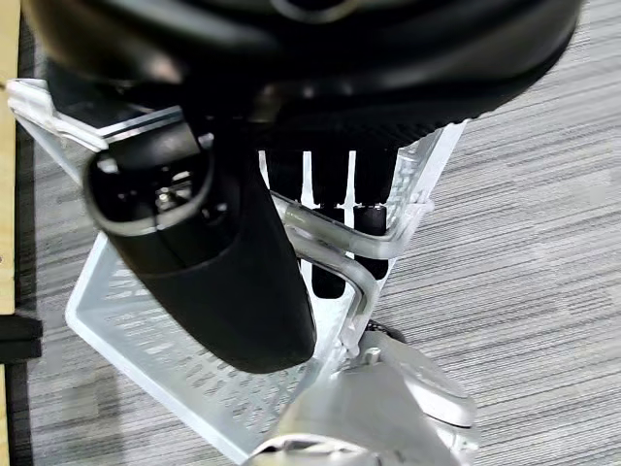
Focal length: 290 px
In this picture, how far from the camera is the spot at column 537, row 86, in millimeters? 658 millimeters
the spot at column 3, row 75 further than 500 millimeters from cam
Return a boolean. True
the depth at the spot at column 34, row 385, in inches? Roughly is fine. 26 inches
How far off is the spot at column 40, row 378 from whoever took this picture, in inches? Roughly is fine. 26 inches
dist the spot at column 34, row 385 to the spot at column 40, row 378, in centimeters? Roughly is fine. 2 centimeters
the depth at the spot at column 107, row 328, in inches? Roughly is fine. 11 inches
